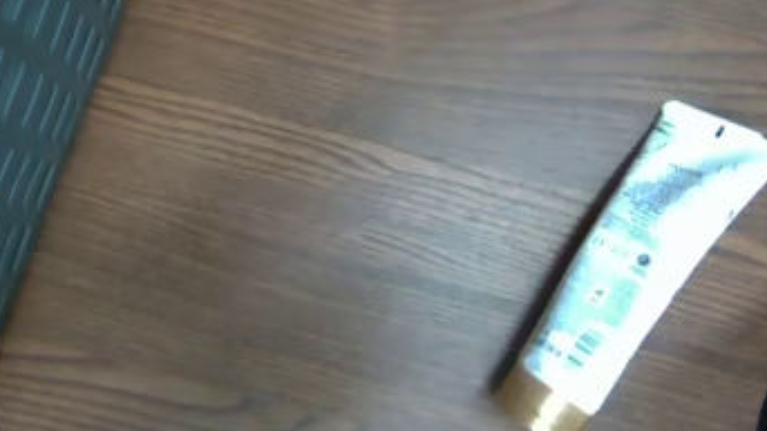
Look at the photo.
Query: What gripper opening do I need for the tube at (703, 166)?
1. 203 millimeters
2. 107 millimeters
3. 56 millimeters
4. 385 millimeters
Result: 3
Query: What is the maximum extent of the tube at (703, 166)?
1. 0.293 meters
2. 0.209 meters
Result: 2
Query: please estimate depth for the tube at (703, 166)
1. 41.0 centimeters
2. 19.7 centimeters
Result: 1
